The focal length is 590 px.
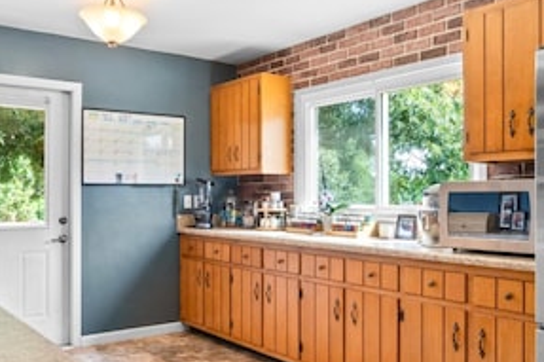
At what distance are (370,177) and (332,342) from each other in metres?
1.21

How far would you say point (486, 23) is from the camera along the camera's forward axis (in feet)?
9.70

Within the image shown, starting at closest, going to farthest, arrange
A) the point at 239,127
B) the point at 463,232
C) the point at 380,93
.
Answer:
the point at 463,232
the point at 380,93
the point at 239,127

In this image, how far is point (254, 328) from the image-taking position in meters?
4.17

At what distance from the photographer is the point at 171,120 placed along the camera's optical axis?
4.95 meters

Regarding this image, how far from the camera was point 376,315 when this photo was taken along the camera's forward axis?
3240mm

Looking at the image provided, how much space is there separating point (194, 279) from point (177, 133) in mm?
1223

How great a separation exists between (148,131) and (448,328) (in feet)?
9.62

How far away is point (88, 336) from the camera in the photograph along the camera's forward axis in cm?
448

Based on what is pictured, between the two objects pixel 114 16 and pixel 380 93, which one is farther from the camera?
pixel 380 93

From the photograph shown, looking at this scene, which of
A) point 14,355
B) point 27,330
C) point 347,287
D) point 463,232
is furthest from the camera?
point 347,287

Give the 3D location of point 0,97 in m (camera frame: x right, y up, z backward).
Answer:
(-1.92, 0.58, -4.24)

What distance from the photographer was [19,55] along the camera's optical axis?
426 centimetres

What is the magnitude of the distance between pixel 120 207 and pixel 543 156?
132 inches

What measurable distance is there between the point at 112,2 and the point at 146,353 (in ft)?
7.95

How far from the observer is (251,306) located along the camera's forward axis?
420 cm

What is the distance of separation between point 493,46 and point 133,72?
288 cm

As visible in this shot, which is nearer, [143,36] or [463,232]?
[463,232]

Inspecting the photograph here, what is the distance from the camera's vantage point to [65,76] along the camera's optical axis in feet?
14.6

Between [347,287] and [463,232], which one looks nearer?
[463,232]

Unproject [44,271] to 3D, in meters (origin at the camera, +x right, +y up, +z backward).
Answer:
(-1.69, -0.68, -4.39)

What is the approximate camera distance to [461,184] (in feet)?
9.47

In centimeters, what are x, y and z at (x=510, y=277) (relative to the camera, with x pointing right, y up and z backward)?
(103, -42, -254)
